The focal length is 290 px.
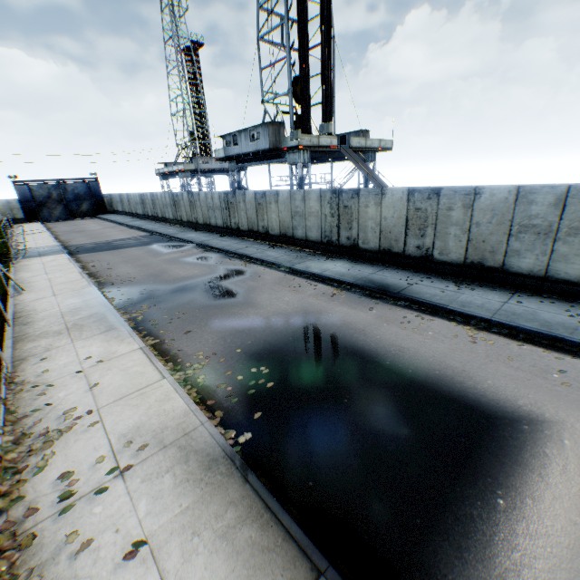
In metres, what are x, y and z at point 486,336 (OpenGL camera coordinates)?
(5.27, -1.25, -7.79)

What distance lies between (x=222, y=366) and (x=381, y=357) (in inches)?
157

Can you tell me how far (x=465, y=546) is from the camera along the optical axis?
352cm

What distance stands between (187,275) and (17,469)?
10.8m

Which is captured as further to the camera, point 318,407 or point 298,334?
point 298,334

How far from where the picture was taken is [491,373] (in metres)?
6.39

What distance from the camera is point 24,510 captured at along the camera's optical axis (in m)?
4.04

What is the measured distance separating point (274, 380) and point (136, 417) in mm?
2821

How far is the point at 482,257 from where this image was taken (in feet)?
34.9

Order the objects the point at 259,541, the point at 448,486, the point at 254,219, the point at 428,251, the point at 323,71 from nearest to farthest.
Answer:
the point at 259,541
the point at 448,486
the point at 428,251
the point at 254,219
the point at 323,71

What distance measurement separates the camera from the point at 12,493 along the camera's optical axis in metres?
4.19

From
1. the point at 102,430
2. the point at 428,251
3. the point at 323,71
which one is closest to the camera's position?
the point at 102,430

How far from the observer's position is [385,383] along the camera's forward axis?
6.30m

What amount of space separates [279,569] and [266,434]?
6.79 feet

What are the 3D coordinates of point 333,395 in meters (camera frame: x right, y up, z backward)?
(0.92, -2.20, -6.05)

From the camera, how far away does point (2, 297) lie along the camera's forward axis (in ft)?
45.8

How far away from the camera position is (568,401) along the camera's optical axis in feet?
18.2

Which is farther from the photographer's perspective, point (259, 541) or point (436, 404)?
point (436, 404)

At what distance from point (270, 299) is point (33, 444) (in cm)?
746

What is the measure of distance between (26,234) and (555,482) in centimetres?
4379

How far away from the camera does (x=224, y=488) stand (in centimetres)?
415

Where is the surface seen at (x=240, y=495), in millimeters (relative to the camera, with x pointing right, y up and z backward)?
(-691, -2870, -4055)

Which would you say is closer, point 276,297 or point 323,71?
point 276,297
